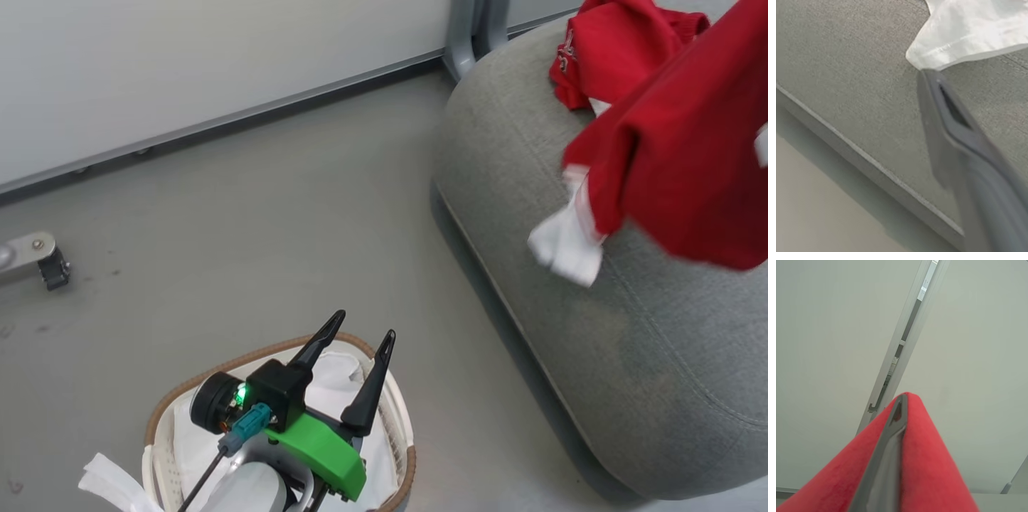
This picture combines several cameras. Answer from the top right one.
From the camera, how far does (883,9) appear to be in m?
0.39

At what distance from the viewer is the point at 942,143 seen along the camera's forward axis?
0.09 m

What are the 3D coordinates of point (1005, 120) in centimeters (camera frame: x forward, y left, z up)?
(38.0, -9.8, 0.7)

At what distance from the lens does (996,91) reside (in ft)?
1.23

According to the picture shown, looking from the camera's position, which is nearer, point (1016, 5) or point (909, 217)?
point (1016, 5)

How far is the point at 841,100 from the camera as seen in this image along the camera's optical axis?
0.47 metres

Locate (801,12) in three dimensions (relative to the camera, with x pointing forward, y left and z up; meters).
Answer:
(0.429, 0.123, 0.141)

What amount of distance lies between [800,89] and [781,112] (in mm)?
157

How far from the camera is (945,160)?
0.290ft

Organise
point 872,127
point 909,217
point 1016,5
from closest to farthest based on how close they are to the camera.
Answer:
point 1016,5 < point 872,127 < point 909,217

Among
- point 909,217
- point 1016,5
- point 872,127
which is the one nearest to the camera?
point 1016,5

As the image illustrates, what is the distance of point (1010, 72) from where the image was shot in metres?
0.37

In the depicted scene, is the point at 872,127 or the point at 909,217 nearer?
the point at 872,127

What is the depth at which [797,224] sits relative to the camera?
529mm

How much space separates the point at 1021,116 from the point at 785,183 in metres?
0.36

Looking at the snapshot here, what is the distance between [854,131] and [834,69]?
8.9 centimetres

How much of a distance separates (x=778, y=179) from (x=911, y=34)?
31.9 cm

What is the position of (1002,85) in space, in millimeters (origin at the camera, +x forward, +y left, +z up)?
(374, -95, 41)

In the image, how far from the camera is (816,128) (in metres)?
0.54

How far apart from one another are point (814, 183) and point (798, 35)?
24.2cm

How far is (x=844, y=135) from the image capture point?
1.641 feet

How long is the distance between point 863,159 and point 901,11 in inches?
8.51

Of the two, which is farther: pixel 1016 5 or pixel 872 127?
pixel 872 127
